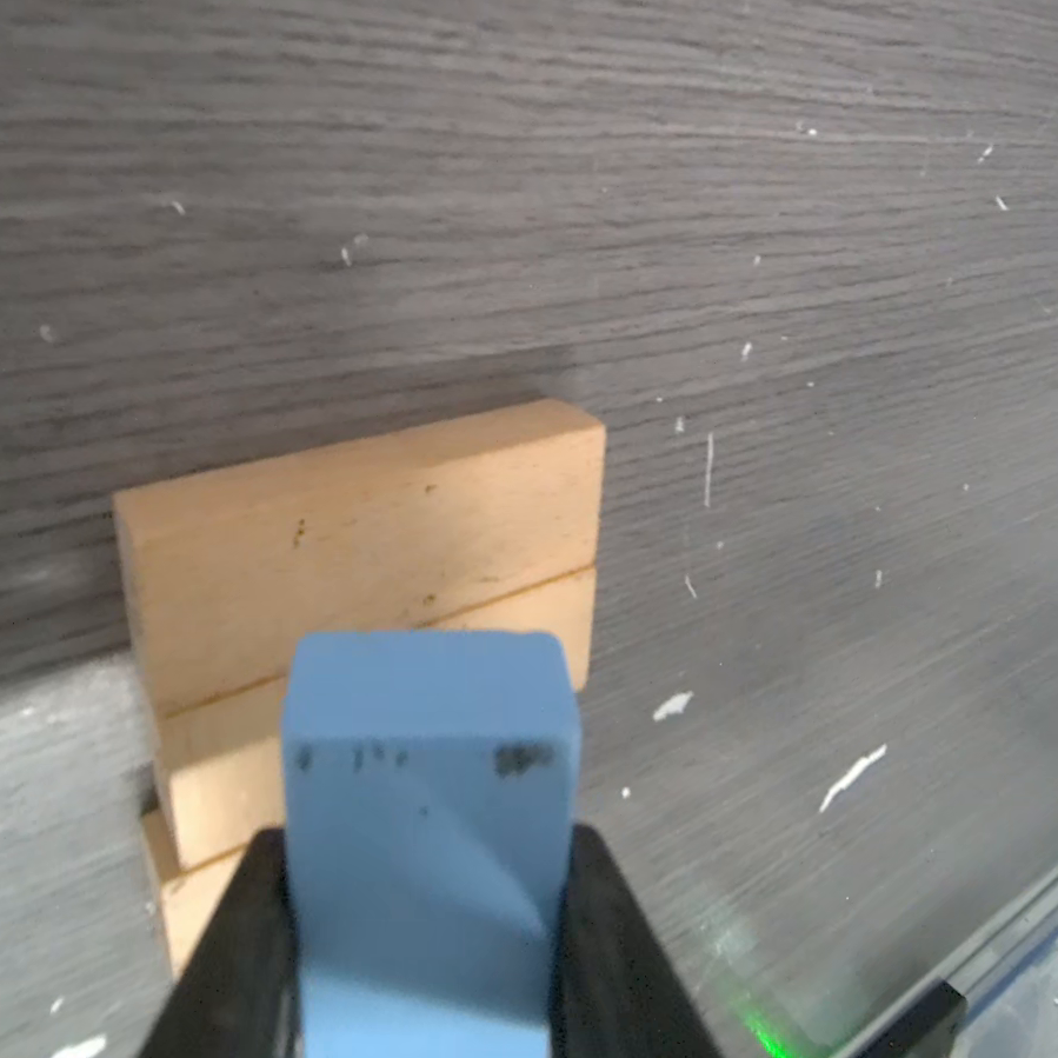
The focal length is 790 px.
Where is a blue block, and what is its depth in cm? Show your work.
Pixel: (432, 719)
Endpoints: (289, 889), (563, 883)
Apparent size = √((563 - 289)² + (889 - 883)²) = 274 px
True size ≈ 2.8 cm
Distance = focal length · true size / apparent size = 790 · 2.8 / 274 = 8.1 cm
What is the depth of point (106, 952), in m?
0.125
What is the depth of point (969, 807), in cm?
32.5
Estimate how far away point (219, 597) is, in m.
0.101
